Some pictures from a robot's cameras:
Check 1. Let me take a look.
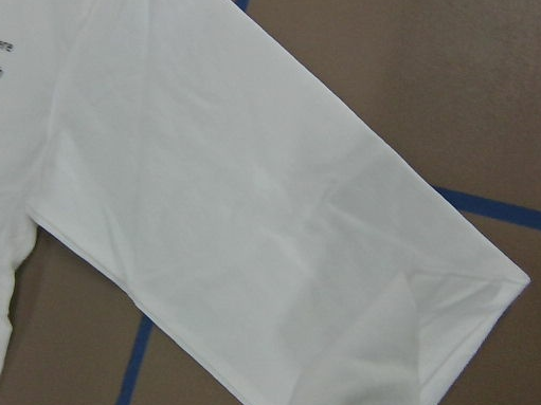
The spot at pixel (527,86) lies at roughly 284 millimetres from the camera.
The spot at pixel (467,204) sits 285 millimetres from the camera.
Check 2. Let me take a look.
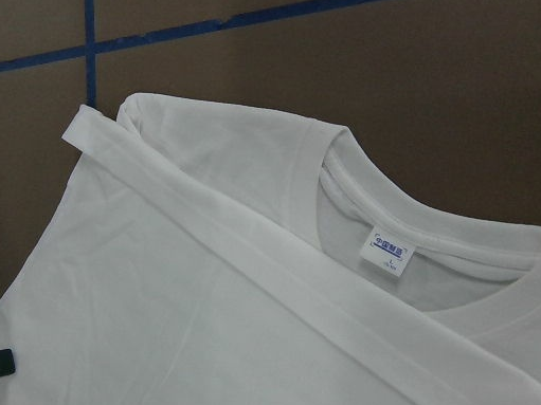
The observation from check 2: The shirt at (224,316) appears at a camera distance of 375 millimetres.
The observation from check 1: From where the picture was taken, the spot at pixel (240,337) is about 309 millimetres away.
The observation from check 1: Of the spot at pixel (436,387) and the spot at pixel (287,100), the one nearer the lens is the spot at pixel (436,387).
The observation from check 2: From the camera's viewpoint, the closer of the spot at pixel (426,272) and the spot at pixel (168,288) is the spot at pixel (426,272).
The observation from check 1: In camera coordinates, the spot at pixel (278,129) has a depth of 321 millimetres.
